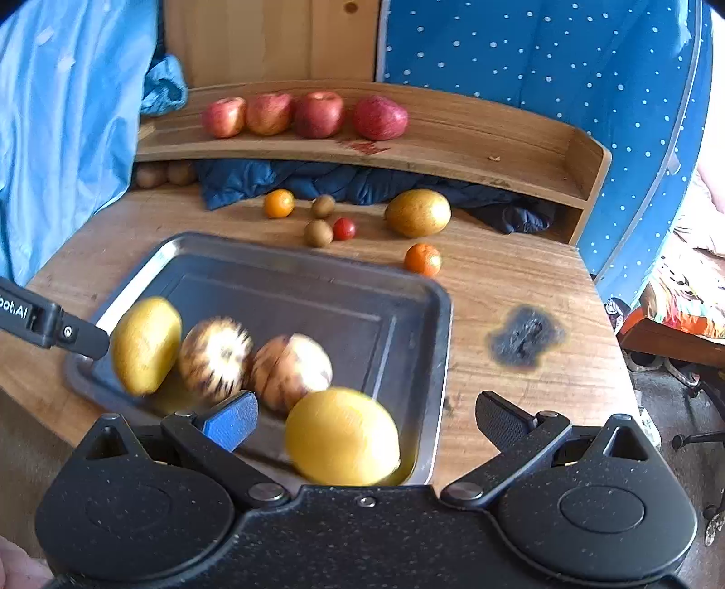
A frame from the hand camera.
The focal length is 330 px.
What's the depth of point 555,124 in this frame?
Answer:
0.358 m
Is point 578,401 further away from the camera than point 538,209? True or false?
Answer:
false
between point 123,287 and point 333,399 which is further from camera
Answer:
point 123,287
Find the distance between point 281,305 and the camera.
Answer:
0.281 m
